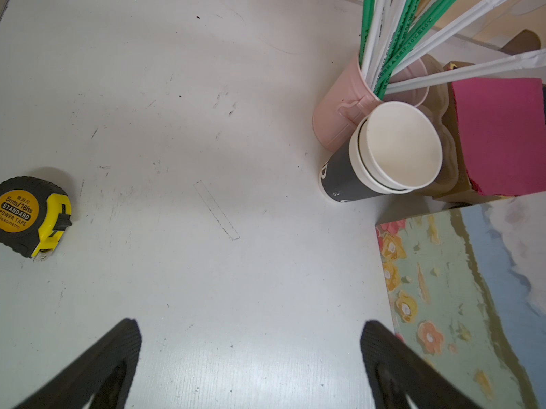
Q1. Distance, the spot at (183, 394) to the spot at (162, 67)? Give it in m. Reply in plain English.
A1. I'd say 0.398m.

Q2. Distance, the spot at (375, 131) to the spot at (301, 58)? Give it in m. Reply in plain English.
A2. I'd say 0.229m.

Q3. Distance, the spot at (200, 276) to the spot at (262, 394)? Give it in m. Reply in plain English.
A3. I'd say 0.149m.

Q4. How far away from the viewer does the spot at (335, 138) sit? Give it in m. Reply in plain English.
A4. It's roughly 0.339m from the lens.

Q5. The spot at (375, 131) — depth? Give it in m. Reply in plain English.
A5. Looks like 0.239m.

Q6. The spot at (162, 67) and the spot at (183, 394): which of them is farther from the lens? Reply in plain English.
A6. The spot at (162, 67) is the farther one.

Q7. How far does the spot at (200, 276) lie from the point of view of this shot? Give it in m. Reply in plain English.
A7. Approximately 0.278m.

